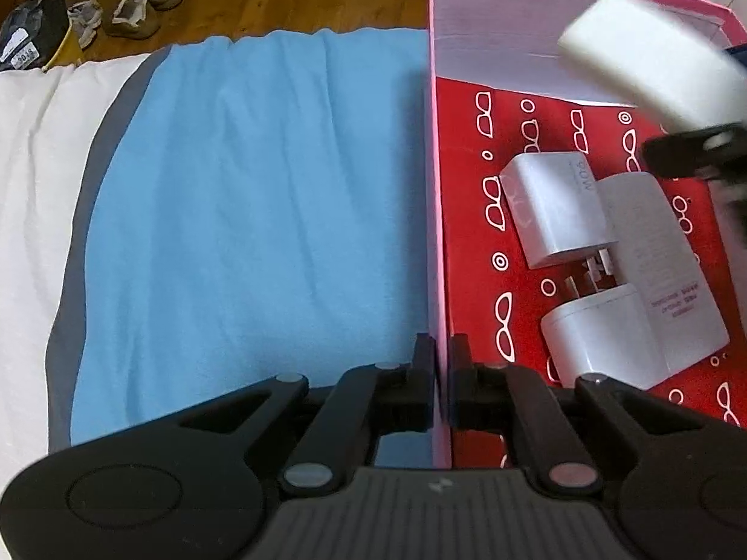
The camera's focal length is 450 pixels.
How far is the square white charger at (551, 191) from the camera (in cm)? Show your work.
Actual size ≈ 6.0 cm
Endpoints: (538, 153), (575, 260)
Apparent size = √((575 - 538)² + (260 - 153)²) = 113 px
Depth = focal length × actual size / apparent size = 450 × 6.0 / 113 = 23.9 cm
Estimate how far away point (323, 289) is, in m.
0.246
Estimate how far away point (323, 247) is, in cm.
25.6
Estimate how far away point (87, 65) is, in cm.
32.7
